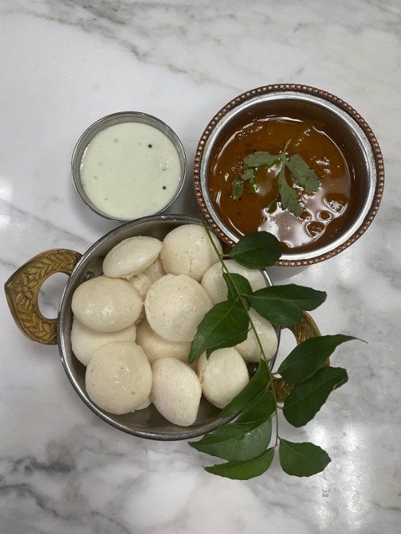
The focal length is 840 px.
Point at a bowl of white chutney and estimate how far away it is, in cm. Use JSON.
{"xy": [129, 166], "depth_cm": 53.9}
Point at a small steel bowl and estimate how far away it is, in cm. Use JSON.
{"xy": [314, 110], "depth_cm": 51.8}
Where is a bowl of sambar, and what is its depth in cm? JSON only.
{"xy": [290, 171], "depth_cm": 51.0}
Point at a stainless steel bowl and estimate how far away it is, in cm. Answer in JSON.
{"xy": [61, 326], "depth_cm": 49.7}
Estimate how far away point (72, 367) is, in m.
0.500
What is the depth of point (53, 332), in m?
0.510
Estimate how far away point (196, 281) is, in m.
0.502
